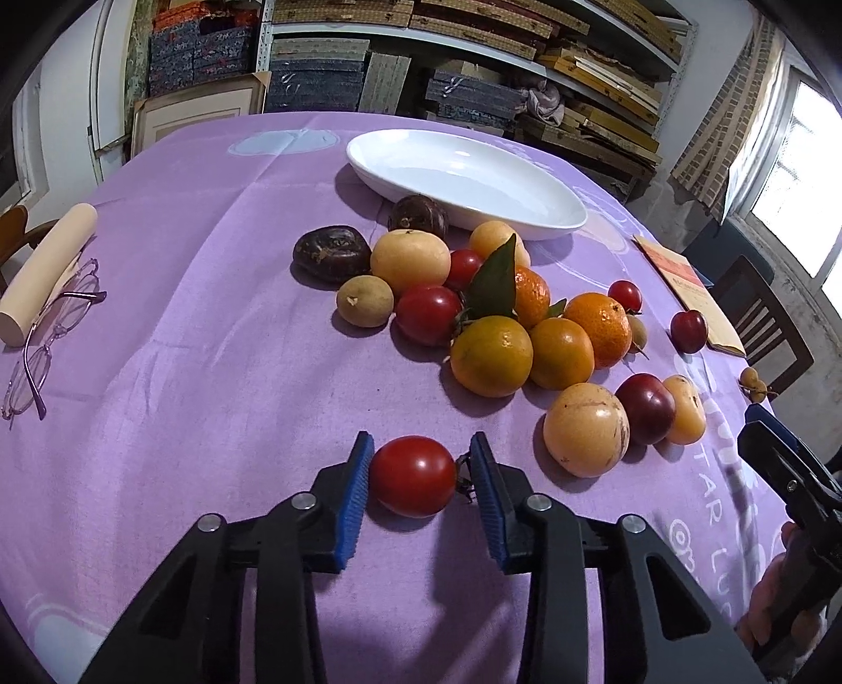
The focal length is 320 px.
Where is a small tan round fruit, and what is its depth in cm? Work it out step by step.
Pixel: (363, 300)
Opposite edges: (336, 301), (393, 301)
Apparent size = 393 - 336 = 57 px
Actual size: about 2.8 cm
Depth = focal length * actual size / apparent size = 320 * 2.8 / 57 = 15.7 cm
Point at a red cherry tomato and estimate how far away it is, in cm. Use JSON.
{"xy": [410, 471], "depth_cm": 10.1}
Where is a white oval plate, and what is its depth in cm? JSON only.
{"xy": [478, 181], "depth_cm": 33.6}
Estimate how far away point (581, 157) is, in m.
1.17
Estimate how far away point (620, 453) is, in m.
0.12
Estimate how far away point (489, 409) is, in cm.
15.3
